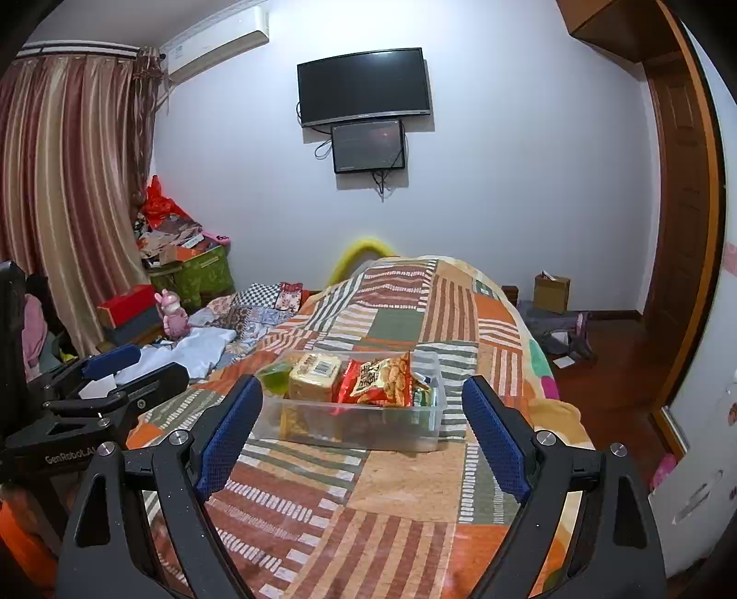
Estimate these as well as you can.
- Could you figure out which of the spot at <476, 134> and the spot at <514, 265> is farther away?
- The spot at <514, 265>.
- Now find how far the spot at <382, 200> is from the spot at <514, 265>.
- Around 0.88 m.
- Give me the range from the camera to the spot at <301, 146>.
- Around 1.48 m.
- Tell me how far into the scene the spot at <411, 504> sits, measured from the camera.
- Around 0.25 m.
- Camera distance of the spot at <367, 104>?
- Around 1.25 m.
